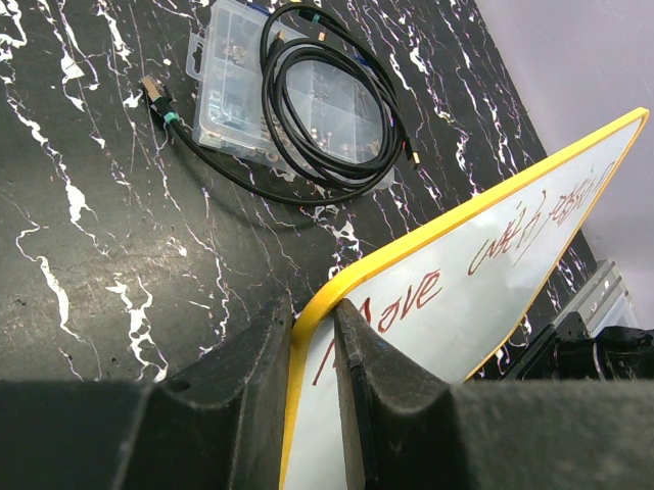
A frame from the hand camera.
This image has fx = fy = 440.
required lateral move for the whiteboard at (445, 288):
right
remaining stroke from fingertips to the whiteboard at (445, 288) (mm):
41
